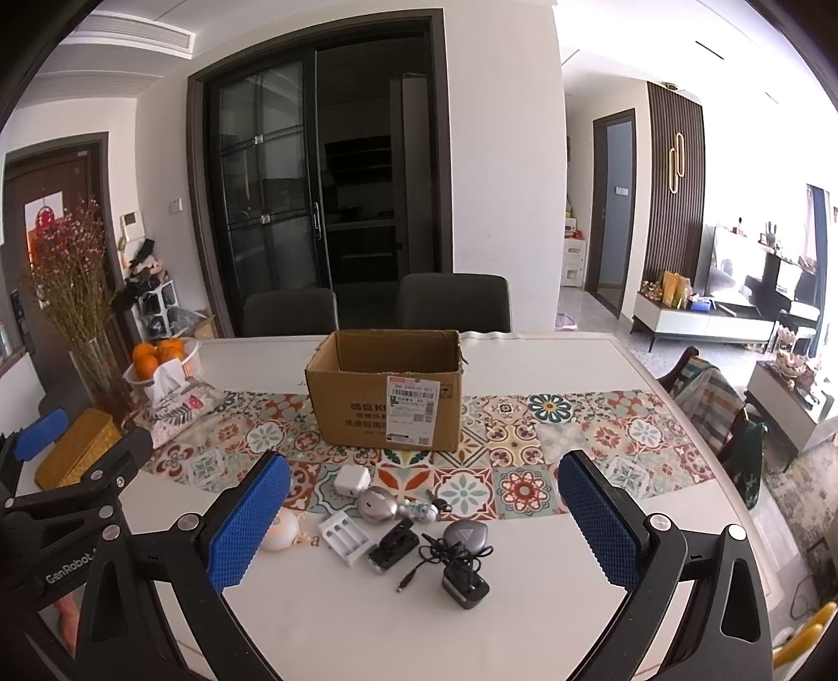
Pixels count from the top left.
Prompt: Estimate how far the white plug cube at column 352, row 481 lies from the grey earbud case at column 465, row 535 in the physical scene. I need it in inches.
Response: 7.0

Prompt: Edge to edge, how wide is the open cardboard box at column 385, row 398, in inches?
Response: 9.1

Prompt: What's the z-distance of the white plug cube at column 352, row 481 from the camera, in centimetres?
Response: 43.4

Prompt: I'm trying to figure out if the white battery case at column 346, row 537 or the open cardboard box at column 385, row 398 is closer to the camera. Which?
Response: white battery case

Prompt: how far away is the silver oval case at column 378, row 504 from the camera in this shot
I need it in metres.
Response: 0.398

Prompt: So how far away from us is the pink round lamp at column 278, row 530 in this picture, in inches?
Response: 13.8

